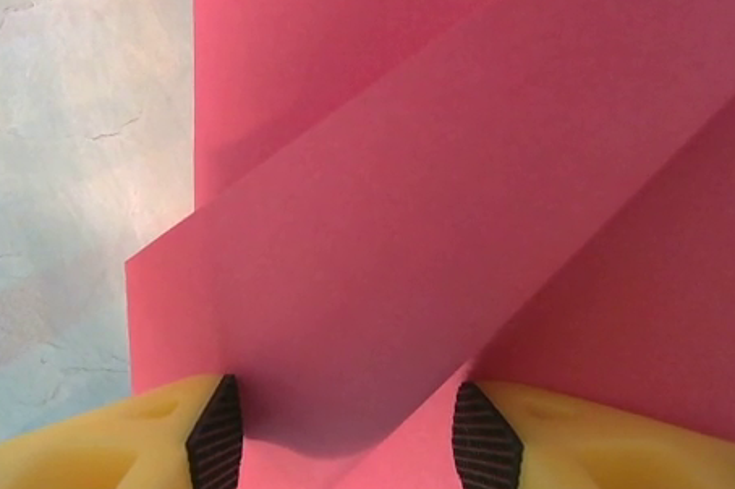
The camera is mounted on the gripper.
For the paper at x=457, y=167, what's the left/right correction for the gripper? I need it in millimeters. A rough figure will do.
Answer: 11 millimeters right.
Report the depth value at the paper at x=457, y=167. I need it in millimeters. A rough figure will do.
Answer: 71 millimeters.
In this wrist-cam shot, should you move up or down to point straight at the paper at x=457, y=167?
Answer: Up.
